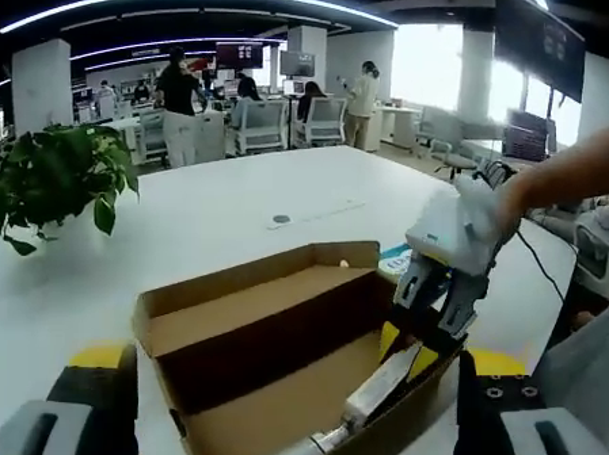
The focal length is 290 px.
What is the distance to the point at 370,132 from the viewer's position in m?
4.051

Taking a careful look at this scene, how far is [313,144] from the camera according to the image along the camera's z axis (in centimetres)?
315.6

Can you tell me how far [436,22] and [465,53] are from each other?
2.807 ft

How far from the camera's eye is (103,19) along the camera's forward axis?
292.9 centimetres

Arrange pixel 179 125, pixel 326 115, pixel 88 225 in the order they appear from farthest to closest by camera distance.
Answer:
pixel 326 115, pixel 179 125, pixel 88 225

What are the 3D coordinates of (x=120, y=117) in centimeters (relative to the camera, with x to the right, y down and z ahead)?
(-331.1, -196.4, 407.8)

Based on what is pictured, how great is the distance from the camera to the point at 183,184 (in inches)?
34.28

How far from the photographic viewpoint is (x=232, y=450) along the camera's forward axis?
220 mm

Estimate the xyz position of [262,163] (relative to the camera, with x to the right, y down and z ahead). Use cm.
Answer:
(-16.2, -24.7, 107.6)

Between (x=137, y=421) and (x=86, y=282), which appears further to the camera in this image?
(x=86, y=282)

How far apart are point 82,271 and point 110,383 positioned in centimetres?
54.6

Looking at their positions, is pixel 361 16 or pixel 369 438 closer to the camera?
pixel 369 438

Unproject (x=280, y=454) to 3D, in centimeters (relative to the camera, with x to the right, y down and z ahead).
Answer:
(-2.2, 21.1, 20.4)

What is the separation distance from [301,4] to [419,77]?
253.5cm

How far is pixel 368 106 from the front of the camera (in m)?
3.432

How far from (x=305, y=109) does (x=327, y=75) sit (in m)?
3.888

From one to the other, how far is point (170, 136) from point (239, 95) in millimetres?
859

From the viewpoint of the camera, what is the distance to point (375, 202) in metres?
0.787

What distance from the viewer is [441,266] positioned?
10.33 inches

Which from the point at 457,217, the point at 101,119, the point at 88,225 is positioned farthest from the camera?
the point at 101,119

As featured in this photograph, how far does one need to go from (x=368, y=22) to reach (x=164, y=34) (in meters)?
4.329

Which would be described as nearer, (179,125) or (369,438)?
(369,438)

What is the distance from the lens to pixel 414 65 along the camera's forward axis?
4386 millimetres
